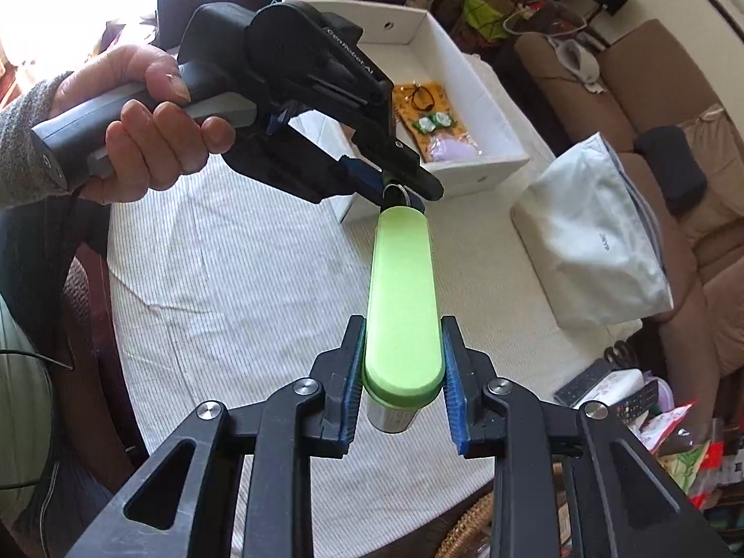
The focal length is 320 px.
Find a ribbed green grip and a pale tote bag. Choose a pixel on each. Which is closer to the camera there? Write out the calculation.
Ribbed green grip: at (403, 356), depth: about 9.8 cm
Pale tote bag: at (589, 233), depth: about 46.5 cm
Comparison: 9.8 < 46.5
Closer to the camera: ribbed green grip
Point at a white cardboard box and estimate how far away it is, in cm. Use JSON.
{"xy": [403, 40], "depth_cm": 62.6}
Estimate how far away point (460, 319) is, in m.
0.453
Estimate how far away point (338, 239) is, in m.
0.423
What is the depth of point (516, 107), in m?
0.734
